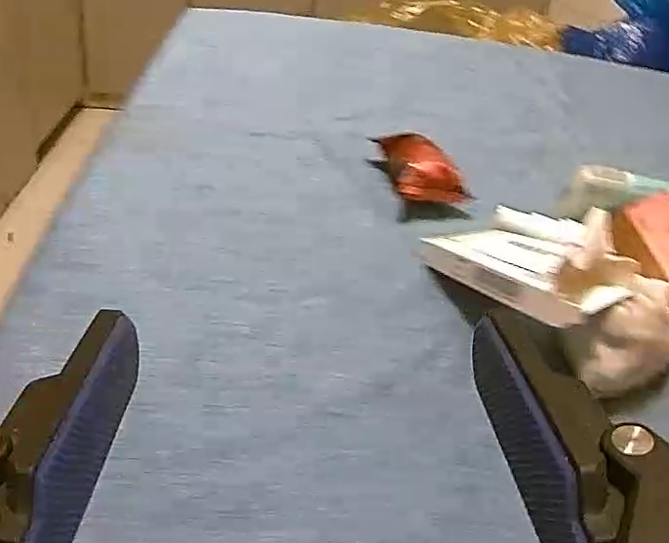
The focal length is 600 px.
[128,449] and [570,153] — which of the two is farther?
[570,153]

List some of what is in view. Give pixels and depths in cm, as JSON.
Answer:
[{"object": "blue plastic bag", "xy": [645, 22], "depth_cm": 87.3}, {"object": "blue table", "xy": [294, 295], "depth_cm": 30.3}, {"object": "white flat box", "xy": [498, 266], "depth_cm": 27.8}, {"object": "red snack wrapper", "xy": [422, 171], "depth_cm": 35.7}, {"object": "crumpled white bag", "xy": [630, 334], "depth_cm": 25.0}, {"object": "gold bag", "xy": [459, 18], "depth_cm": 106.2}]

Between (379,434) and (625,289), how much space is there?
0.13m

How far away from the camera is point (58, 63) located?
1.53 meters

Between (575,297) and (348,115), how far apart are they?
10.64 inches

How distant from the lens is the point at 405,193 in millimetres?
354

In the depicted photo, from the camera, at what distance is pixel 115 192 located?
0.34 metres

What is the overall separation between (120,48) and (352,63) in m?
1.43

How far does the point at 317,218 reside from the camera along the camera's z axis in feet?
1.16

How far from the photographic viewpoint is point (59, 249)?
0.974ft

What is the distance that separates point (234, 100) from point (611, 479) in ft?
1.40

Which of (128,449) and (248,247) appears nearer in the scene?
(128,449)

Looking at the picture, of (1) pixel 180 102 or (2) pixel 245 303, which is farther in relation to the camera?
(1) pixel 180 102

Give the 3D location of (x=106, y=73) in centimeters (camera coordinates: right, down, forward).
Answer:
(-73.5, -61.9, 175.3)

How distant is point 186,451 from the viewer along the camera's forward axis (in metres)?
0.23

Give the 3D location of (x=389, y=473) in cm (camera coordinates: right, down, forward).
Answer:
(2.2, 8.2, 23.3)

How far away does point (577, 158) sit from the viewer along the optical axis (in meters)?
0.46

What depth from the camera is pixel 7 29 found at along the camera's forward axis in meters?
1.19
